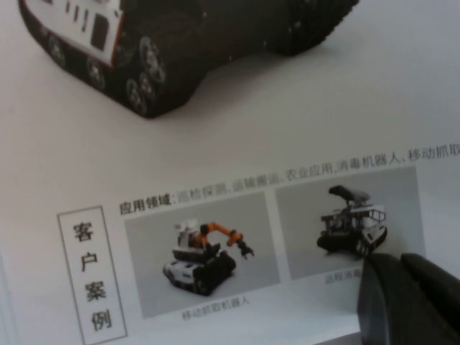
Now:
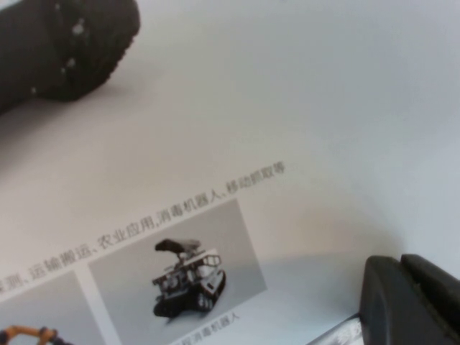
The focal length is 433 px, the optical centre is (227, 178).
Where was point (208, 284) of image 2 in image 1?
[369, 234]
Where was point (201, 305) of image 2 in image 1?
[358, 249]
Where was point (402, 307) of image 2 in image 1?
on the gripper
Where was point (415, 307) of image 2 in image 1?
on the gripper
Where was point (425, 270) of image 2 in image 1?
on the gripper
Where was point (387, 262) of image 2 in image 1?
on the gripper
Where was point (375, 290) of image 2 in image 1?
on the gripper
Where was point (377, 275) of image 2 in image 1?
on the gripper
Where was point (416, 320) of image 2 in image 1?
on the gripper
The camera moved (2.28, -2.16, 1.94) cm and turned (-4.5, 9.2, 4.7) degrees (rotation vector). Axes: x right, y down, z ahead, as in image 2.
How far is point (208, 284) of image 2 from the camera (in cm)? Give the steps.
Same point in image 1: (369, 234)
Lens distortion: small
With the camera's turn undone = (369, 234) rotated by (4.5, -9.2, -4.7) degrees = (297, 190)
Parallax in y = 190 - 284 = -94 px
Pixels from centre = 190 - 178 = 12 px
Depth = (focal length × move down - pixels from centre × move ahead) / parallax = (433 × (-2.16) - 12 × 1.94) / (-94) = (-935.28 - 23.28) / (-94) = -958.56 / (-94) = 10.2 cm
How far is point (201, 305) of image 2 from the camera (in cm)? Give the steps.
Same point in image 1: (358, 249)
Lens distortion: small
With the camera's turn undone = (358, 249) rotated by (4.5, -9.2, -4.7) degrees = (288, 205)
Parallax in y = 205 - 305 = -100 px
Pixels from centre = 205 - 178 = 27 px
Depth = (focal length × move down - pixels from centre × move ahead) / parallax = (433 × (-2.16) - 27 × 1.94) / (-100) = (-935.28 - 52.38) / (-100) = -987.66 / (-100) = 9.9 cm
